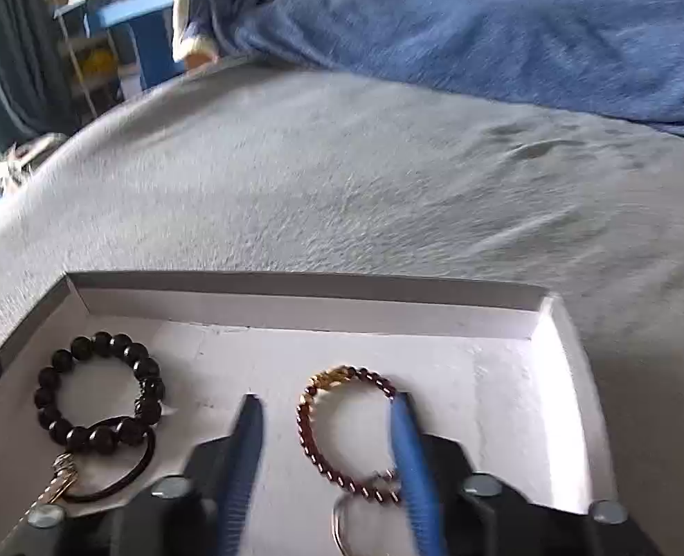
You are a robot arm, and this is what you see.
> Measure how much further back the point at x=372, y=302 is relative to the point at x=579, y=479.
[A] 1.8 inches
[B] 3.3 inches
B
> What's the range from the camera to the point at x=528, y=48?
[A] 23.8 inches
[B] 41.0 inches
[C] 70.7 inches
A
> From where the camera stands, is the point at x=14, y=262 or the point at x=444, y=316 closer?
[A] the point at x=14, y=262
[B] the point at x=444, y=316
B
> What is the depth value of the point at x=131, y=350?
[A] 5.0 inches
[B] 3.0 inches
[C] 8.3 inches
C
> is the point at x=231, y=192 further away than 20 inches from cam
[A] No
[B] Yes
A
